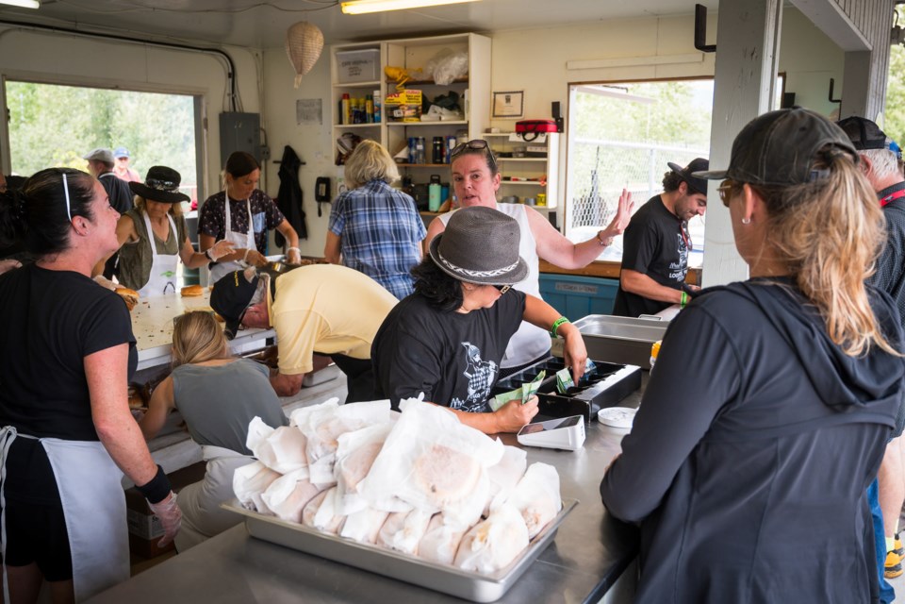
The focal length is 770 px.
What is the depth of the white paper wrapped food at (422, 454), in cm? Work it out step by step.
Opposite edges: (383, 444), (488, 499)
Actual span ≈ 20.6 cm
Span in pixels = √((488 - 383)² + (499 - 444)²) = 119 px
Depth = focal length × actual span / span in pixels = 770 × 20.6 / 119 = 133.3 cm
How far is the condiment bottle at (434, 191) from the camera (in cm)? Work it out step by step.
Opposite edges: (434, 174), (434, 212)
Actual span ≈ 36.6 cm
Span in pixels = 212 - 174 = 38 px
Depth = focal length × actual span / span in pixels = 770 × 36.6 / 38 = 741.6 cm
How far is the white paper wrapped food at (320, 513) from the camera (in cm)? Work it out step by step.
Opposite edges: (334, 486), (334, 534)
Actual span ≈ 8.7 cm
Span in pixels = 534 - 486 = 48 px
Depth = focal length × actual span / span in pixels = 770 × 8.7 / 48 = 139.6 cm
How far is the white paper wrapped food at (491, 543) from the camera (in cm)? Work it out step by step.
Opposite edges: (455, 566), (522, 515)
Actual span ≈ 14.2 cm
Span in pixels = √((522 - 455)² + (566 - 515)²) = 84 px
Depth = focal length × actual span / span in pixels = 770 × 14.2 / 84 = 130.2 cm
